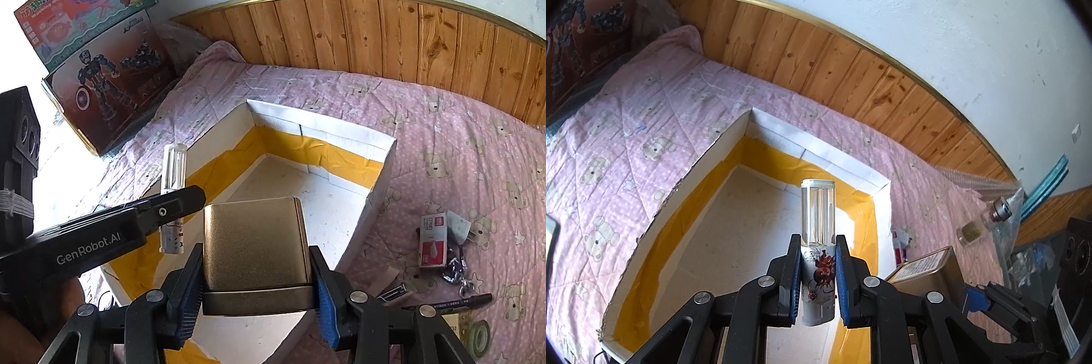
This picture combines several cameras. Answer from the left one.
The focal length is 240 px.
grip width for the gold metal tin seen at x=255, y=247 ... 46 mm
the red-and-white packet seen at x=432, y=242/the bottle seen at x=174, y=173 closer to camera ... the bottle
